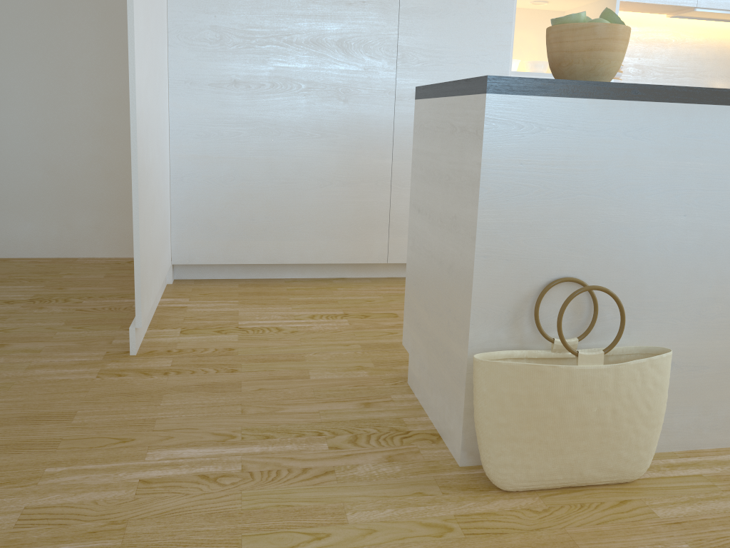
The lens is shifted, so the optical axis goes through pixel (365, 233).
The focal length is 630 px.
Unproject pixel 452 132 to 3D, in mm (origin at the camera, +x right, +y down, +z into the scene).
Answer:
(227, -264, 1639)

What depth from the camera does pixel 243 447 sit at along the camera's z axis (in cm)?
163

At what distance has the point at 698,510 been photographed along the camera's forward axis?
4.70 ft

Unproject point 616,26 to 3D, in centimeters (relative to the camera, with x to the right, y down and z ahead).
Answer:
(60, -50, 151)

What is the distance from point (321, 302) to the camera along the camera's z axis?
2.93 meters

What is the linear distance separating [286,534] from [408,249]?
998 mm

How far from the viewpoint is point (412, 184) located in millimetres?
2017

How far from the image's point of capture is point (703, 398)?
1.68 metres

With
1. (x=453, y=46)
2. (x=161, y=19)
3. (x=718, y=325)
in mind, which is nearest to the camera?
(x=718, y=325)

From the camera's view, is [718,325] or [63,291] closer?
[718,325]

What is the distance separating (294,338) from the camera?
2438mm

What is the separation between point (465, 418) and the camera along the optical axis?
1553 mm

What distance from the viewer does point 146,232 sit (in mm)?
2298

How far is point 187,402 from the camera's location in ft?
6.13

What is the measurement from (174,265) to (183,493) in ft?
6.34

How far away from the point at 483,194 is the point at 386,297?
65.4 inches

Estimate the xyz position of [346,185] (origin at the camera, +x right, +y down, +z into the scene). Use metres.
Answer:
(-0.09, -0.25, 3.22)

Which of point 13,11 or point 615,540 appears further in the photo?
point 13,11

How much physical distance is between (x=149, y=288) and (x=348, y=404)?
96 centimetres

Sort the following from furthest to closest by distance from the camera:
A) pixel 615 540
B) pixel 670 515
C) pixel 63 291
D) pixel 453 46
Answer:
pixel 453 46, pixel 63 291, pixel 670 515, pixel 615 540

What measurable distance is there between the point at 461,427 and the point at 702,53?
361 centimetres

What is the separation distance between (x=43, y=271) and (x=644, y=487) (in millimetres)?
2966
